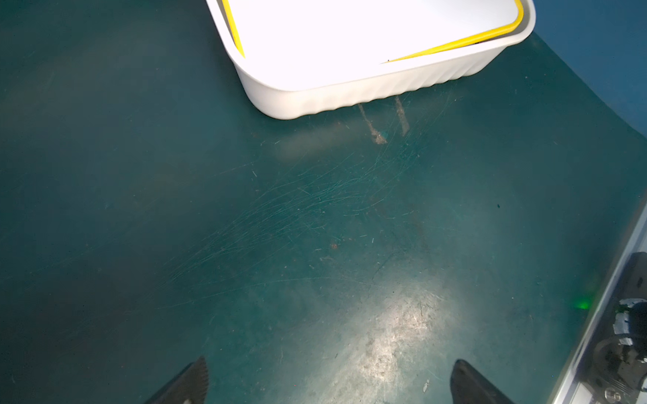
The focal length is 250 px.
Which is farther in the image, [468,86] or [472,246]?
[468,86]

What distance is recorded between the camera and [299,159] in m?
0.27

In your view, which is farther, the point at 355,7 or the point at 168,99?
the point at 355,7

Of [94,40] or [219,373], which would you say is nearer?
[219,373]

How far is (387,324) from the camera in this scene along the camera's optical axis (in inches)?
9.51

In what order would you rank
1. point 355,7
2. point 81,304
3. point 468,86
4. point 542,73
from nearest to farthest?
1. point 81,304
2. point 355,7
3. point 468,86
4. point 542,73

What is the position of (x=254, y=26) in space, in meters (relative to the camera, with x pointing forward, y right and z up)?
(0.274, -0.072, 0.170)

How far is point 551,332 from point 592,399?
8.2cm

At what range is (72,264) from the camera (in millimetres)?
209

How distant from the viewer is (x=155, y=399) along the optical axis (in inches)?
2.71

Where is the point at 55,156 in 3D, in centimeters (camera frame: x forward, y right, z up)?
(22.8, -23.9, 3.7)

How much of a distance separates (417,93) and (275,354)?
0.32 m

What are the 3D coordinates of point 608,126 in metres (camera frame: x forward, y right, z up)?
(0.376, 0.430, 0.106)

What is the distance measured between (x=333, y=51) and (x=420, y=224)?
8.08 inches

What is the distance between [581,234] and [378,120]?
302 mm

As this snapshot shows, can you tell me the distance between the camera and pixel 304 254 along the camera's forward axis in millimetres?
245

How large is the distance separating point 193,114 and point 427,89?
0.28m

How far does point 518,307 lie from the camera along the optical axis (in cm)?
27.3

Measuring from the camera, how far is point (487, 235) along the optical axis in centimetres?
28.9

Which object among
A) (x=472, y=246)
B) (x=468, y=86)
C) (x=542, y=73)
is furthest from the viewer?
(x=542, y=73)

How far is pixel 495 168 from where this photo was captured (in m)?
0.32

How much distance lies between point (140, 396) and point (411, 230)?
11.19 inches

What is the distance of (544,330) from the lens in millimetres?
272
